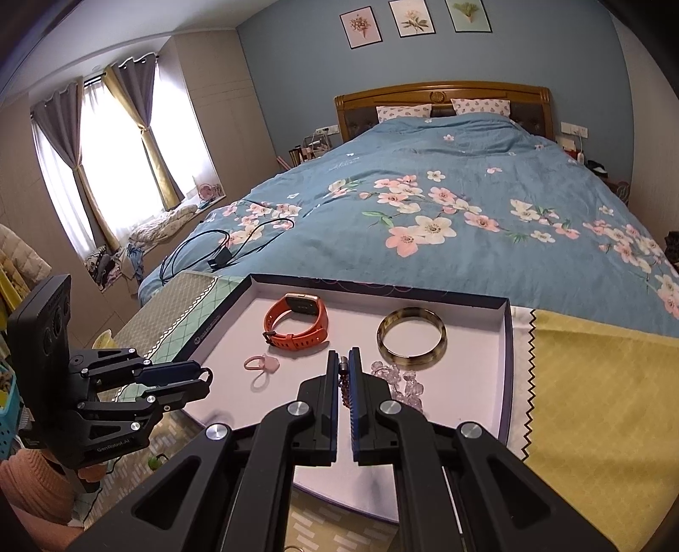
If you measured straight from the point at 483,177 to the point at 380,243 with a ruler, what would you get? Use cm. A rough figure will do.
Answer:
58 centimeters
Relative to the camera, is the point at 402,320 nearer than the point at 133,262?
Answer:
Yep
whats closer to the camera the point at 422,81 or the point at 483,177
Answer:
The point at 483,177
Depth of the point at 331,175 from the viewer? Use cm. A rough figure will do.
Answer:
97 centimeters
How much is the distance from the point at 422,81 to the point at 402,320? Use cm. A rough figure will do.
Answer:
219 centimeters
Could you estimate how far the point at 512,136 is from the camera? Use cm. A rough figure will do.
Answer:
108 centimeters
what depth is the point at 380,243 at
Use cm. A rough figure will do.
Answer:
47 centimeters
